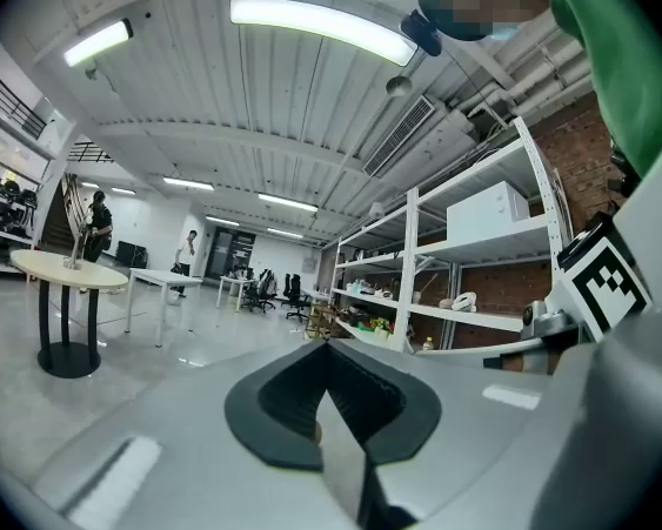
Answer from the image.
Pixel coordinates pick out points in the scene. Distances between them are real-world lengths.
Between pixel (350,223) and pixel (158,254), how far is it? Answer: 5.46 metres.
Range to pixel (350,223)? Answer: 4.59 metres.
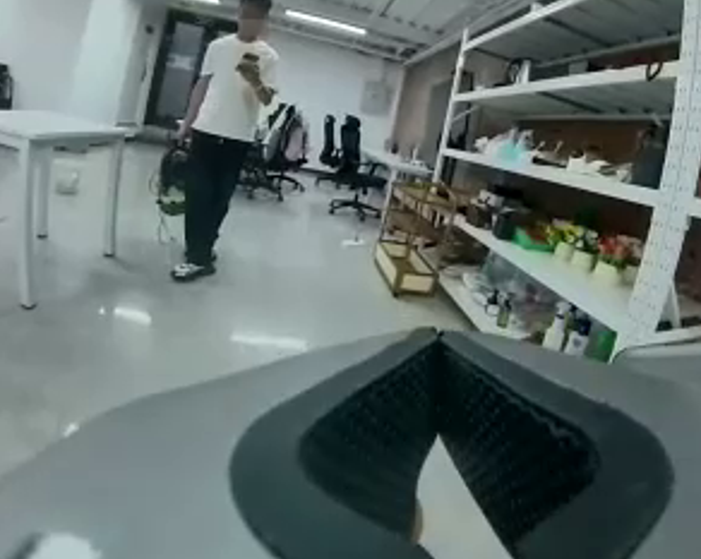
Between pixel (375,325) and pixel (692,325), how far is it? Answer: 1.52 metres.
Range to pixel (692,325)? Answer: 1.06 metres.
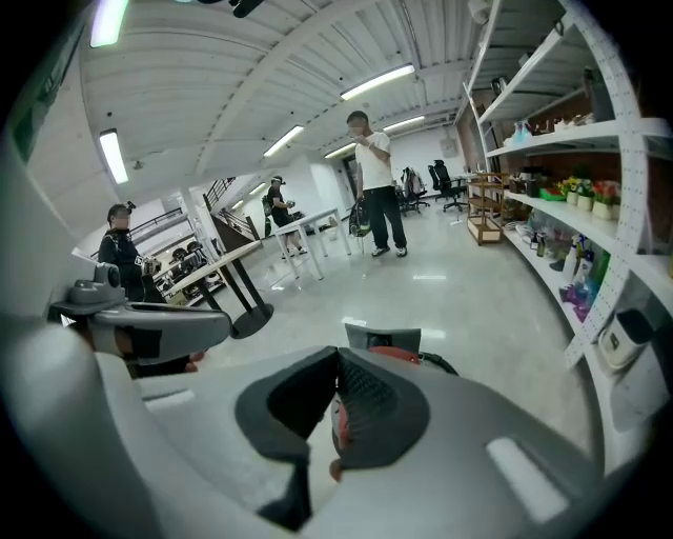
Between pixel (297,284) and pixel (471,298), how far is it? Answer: 1.91 metres.
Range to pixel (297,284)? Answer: 2.09 metres.
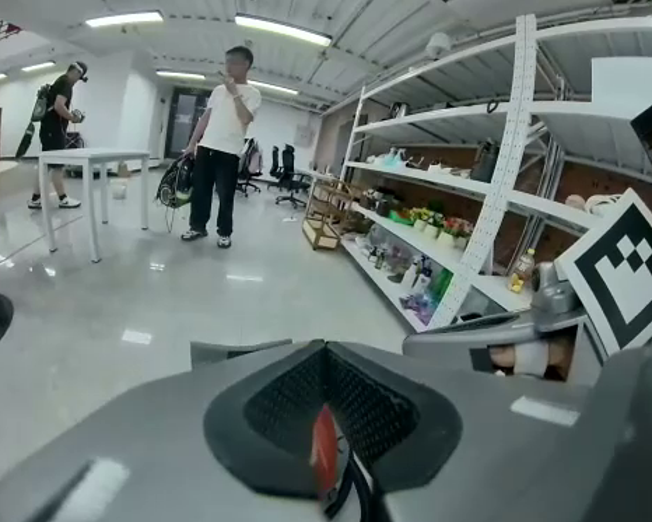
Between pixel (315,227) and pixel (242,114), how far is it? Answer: 1.58 metres.
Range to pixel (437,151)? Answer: 1.80 metres.
